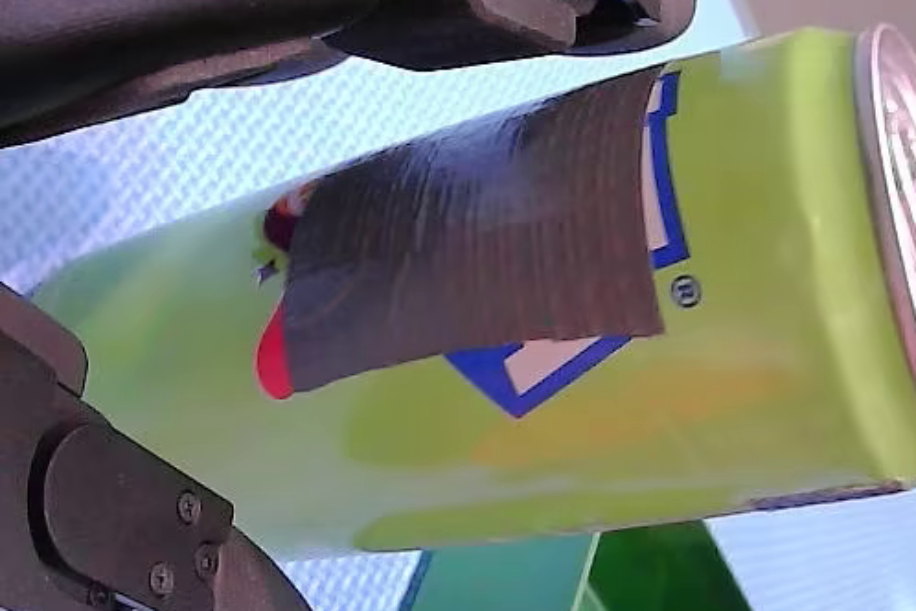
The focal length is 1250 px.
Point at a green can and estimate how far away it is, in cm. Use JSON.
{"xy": [681, 291], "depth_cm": 13.1}
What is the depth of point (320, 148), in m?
0.28
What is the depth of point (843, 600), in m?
0.56
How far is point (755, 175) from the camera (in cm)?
12.8
